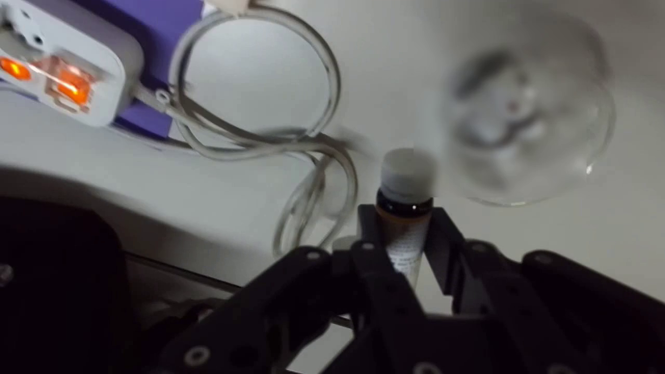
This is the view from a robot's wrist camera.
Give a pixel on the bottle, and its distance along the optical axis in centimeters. (407, 218), 15.2 centimetres
